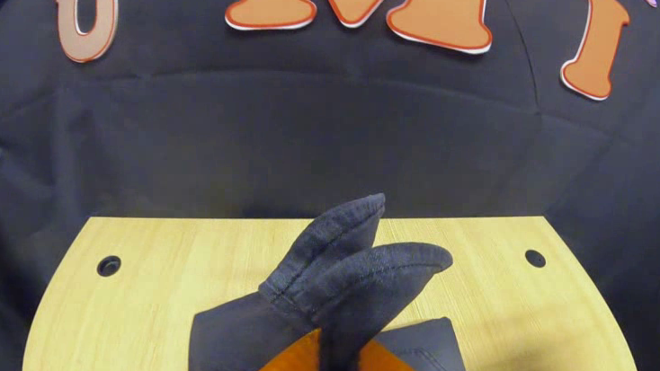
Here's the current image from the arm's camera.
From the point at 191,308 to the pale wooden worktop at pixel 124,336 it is 0.120 m.
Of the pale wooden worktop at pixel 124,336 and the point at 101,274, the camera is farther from the point at 101,274.
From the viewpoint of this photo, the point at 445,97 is 0.384 m away.
